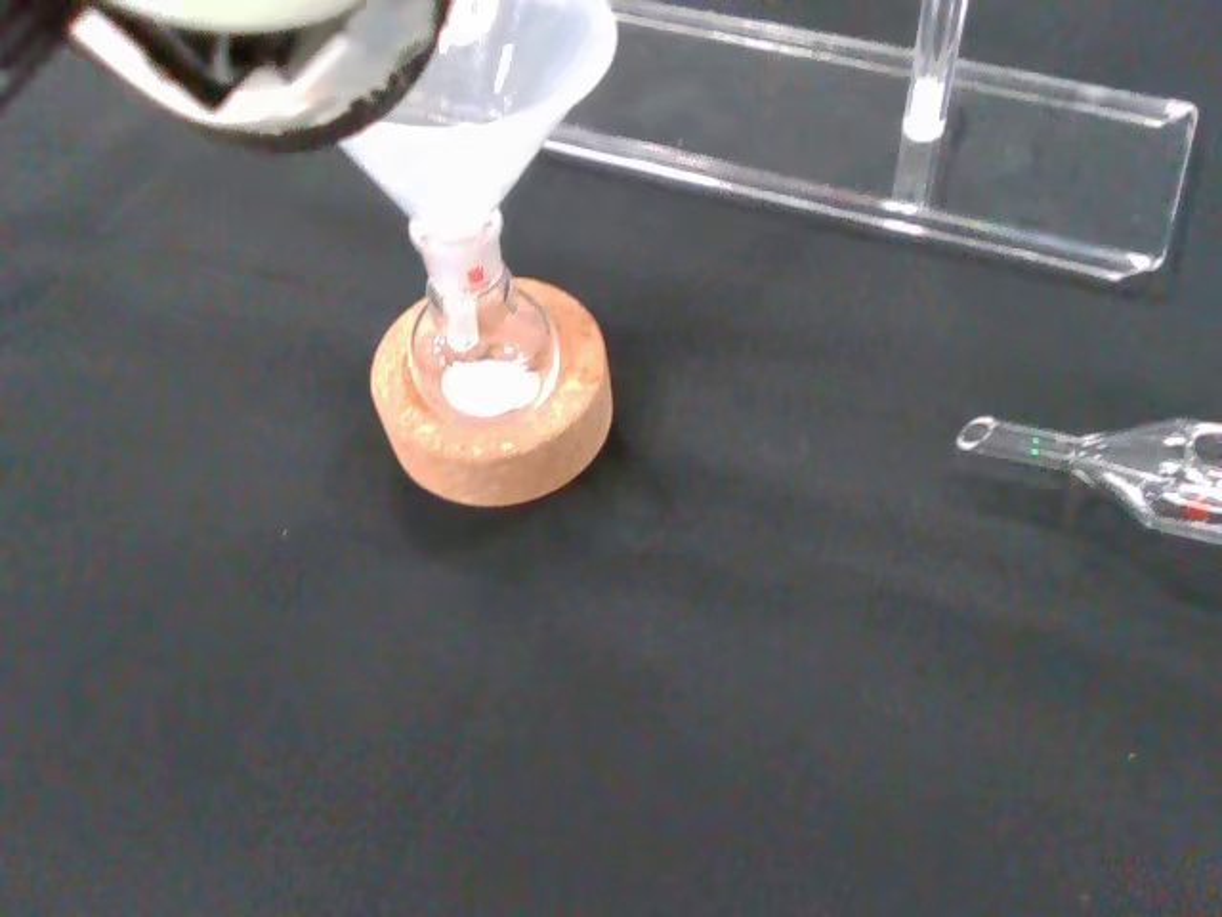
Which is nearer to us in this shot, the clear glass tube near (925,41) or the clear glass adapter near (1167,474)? clear glass adapter
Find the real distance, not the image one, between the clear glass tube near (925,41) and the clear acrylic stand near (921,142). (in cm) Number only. 4.6
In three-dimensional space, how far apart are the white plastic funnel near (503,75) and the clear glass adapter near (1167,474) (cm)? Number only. 23.2
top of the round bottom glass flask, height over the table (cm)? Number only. 8.9
